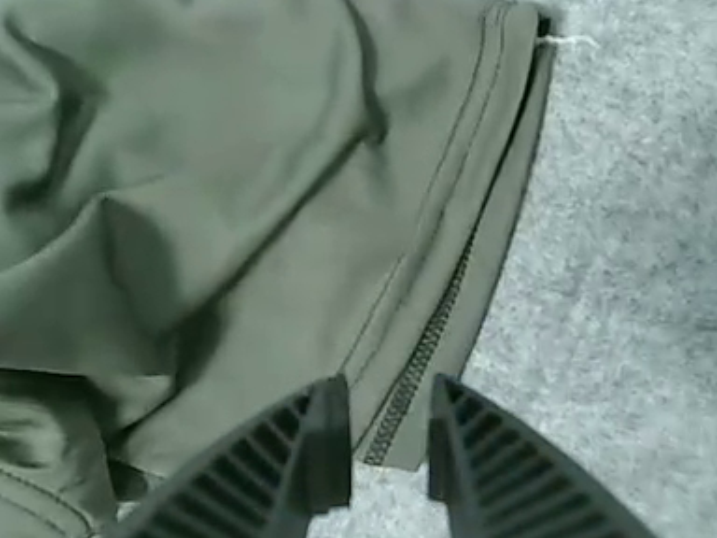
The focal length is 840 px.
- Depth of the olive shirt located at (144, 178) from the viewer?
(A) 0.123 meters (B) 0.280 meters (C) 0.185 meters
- (B) 0.280 meters
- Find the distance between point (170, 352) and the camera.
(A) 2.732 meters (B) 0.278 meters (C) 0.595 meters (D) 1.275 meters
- (B) 0.278 meters
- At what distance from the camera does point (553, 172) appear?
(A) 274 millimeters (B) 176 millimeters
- (A) 274 millimeters
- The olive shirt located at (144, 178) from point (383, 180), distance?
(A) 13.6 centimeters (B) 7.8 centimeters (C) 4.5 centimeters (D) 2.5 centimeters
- (B) 7.8 centimeters
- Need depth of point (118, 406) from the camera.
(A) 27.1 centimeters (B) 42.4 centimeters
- (A) 27.1 centimeters
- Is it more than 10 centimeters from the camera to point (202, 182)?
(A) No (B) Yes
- (B) Yes
